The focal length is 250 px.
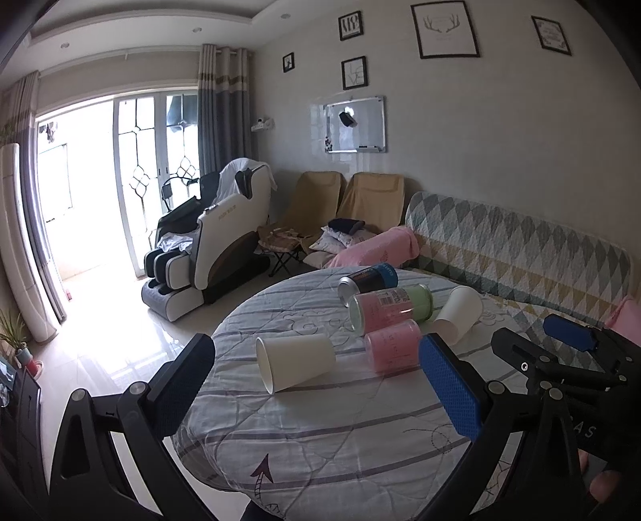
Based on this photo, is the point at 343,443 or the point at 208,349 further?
the point at 343,443

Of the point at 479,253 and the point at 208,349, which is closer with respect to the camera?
the point at 208,349

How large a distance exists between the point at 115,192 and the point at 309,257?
2.155 meters

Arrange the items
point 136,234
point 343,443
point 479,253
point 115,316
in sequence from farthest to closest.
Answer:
point 136,234, point 115,316, point 479,253, point 343,443

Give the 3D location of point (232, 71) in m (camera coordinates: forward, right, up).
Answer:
(2.112, -0.962, 2.262)

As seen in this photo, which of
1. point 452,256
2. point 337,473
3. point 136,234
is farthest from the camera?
point 136,234

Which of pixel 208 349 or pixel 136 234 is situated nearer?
pixel 208 349

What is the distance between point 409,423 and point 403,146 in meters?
1.700

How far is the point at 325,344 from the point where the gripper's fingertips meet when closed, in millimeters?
178

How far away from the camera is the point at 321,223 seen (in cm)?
203.4

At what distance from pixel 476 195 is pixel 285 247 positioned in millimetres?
1383

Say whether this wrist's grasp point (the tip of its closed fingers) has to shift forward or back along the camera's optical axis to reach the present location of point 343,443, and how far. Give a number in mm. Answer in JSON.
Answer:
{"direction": "forward", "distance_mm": 77}

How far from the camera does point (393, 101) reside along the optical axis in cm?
140.6

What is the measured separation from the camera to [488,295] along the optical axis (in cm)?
107.7

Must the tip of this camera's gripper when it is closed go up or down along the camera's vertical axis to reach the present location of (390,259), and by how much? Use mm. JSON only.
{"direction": "up", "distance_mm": 61}

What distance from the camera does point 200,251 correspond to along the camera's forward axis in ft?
5.016

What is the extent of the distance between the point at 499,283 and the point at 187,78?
3266 millimetres

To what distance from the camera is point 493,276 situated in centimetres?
108.1

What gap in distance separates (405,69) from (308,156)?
3.961 ft

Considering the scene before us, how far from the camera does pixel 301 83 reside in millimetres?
1894

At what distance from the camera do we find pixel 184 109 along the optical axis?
2106 mm

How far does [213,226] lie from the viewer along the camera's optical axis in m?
1.581

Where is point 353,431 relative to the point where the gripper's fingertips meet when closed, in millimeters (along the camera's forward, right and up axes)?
(91, 42, -146)

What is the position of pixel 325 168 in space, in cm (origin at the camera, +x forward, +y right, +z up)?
(207.5, 8.8, 85.0)

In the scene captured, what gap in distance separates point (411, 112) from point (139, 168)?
2.577 meters

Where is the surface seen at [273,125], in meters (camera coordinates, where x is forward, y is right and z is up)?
(2.332, -0.445, 1.503)

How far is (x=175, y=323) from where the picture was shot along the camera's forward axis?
1576mm
